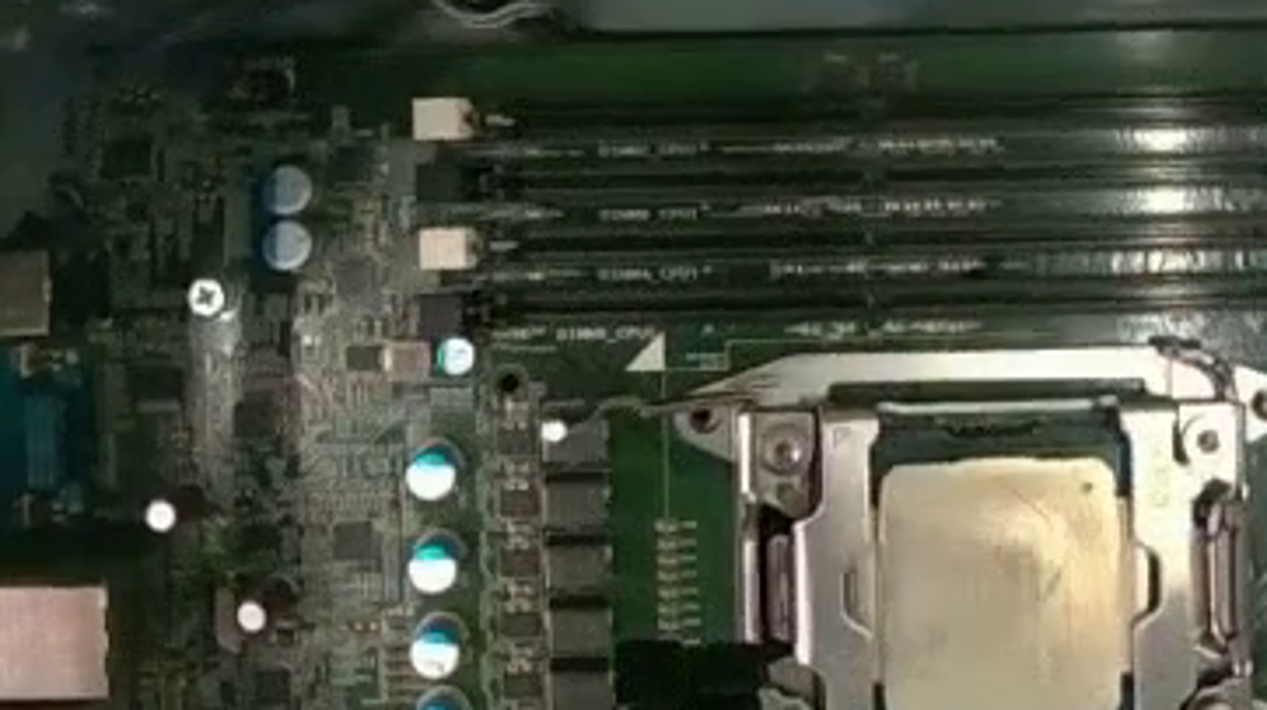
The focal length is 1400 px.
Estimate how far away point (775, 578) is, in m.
0.226
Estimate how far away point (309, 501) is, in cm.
23.0
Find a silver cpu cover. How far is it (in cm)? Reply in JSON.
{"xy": [999, 557], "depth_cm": 22.2}
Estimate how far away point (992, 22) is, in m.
0.223
